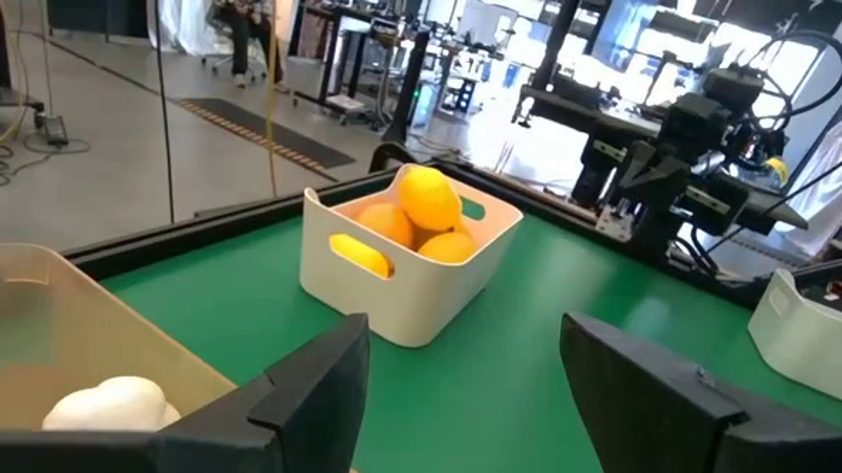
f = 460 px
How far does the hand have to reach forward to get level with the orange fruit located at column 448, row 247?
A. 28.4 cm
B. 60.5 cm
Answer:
A. 28.4 cm
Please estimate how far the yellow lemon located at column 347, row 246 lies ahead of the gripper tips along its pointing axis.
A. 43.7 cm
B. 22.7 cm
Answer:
B. 22.7 cm
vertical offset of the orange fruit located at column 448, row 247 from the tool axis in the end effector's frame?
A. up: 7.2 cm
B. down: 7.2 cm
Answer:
B. down: 7.2 cm
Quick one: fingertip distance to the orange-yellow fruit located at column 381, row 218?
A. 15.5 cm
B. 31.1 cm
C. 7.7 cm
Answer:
B. 31.1 cm
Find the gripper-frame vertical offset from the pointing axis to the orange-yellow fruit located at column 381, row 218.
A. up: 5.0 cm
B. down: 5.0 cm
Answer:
B. down: 5.0 cm
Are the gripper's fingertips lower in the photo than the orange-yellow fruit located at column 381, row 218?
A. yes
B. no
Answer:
A. yes
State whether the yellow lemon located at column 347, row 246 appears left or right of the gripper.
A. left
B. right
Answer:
A. left
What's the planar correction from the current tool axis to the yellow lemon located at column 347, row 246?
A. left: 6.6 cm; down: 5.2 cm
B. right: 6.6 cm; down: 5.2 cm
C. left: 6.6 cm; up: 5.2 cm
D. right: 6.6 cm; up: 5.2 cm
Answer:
A. left: 6.6 cm; down: 5.2 cm
